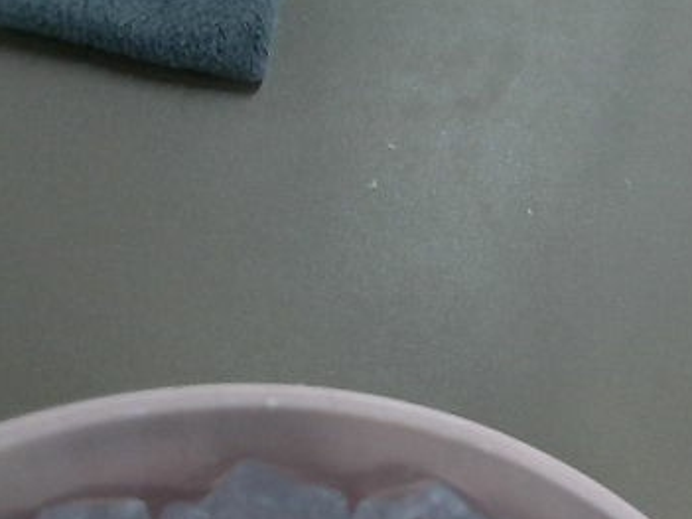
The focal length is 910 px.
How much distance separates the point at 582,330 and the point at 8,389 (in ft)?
0.494

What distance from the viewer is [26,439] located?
0.124m

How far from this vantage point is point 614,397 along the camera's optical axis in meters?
0.249

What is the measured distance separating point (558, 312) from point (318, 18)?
10.9cm

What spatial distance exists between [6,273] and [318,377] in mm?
80

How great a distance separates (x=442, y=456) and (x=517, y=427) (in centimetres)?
10.4

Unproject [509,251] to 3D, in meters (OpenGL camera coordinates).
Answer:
(0.046, 0.002, -0.257)

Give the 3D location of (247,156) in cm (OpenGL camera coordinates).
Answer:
(-2.6, 2.7, -24.9)

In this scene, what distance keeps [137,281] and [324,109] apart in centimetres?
7.1

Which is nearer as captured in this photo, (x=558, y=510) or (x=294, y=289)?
(x=558, y=510)

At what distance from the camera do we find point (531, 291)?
255 mm

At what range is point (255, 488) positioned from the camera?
0.152m

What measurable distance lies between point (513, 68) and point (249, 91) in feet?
0.264

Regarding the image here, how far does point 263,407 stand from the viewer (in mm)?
130

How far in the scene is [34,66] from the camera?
0.245 m

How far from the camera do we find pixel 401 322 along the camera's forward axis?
244 millimetres

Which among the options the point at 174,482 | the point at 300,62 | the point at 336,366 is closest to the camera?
the point at 174,482

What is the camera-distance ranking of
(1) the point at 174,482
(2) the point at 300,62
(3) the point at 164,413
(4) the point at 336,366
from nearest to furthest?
(3) the point at 164,413 → (1) the point at 174,482 → (4) the point at 336,366 → (2) the point at 300,62

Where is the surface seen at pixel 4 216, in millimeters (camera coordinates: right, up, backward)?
(-84, 10, -232)

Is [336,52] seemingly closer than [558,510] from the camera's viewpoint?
No

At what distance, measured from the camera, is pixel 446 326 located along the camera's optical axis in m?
0.246

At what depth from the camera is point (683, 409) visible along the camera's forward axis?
252mm

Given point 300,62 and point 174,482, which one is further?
point 300,62
